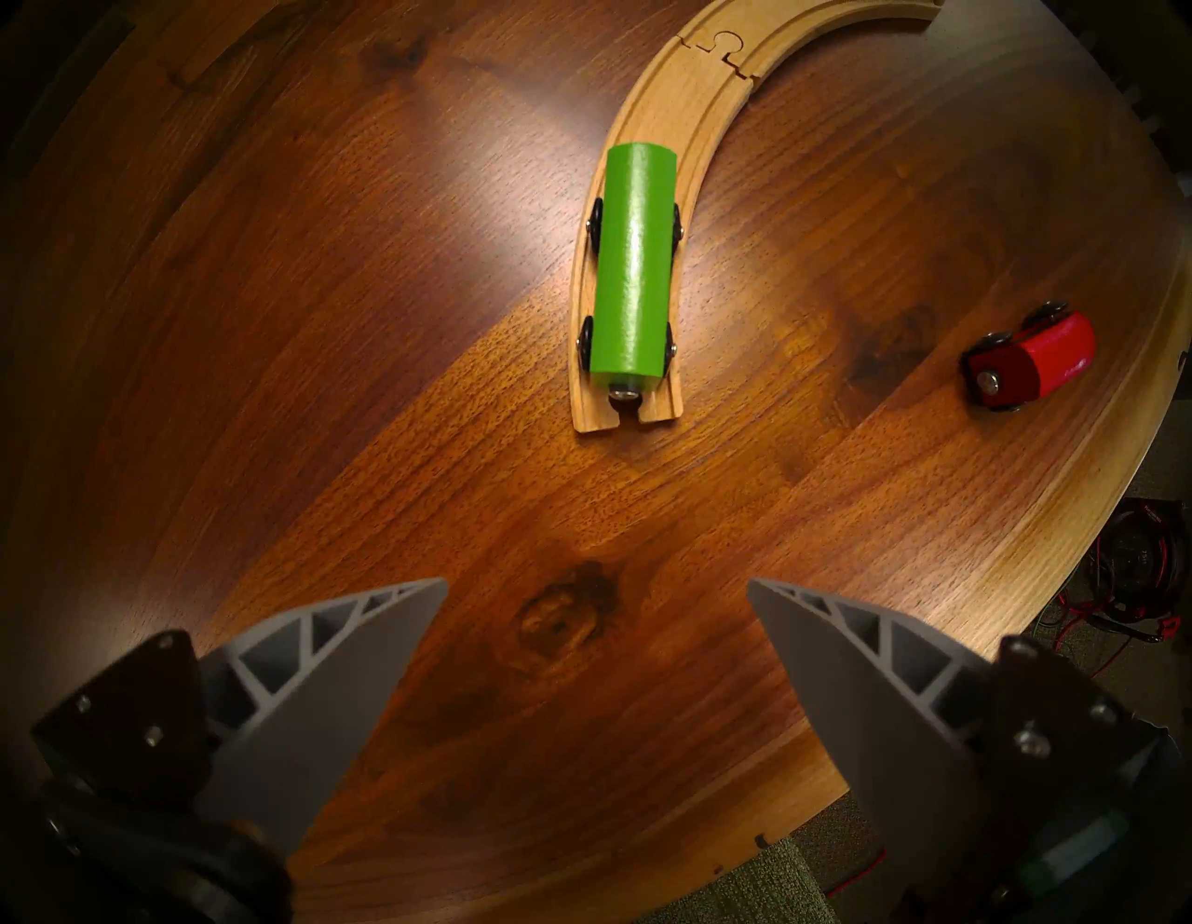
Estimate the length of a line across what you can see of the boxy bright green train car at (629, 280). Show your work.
Real size ≈ 7.8 cm
Edges: (622, 400), (639, 142)
Apparent size = √((639 − 622)² + (400 − 142)²) = 259 px
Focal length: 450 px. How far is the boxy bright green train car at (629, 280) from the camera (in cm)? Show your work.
Distance = focal length × real size / apparent size = 450 × 7.8 / 259 = 13.6 cm
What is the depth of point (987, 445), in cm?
17.0
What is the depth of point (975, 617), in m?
0.172
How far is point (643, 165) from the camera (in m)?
0.126
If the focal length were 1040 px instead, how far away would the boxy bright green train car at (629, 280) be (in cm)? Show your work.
Distance = focal length × real size / apparent size = 1040 × 7.8 / 259 = 31.3 cm
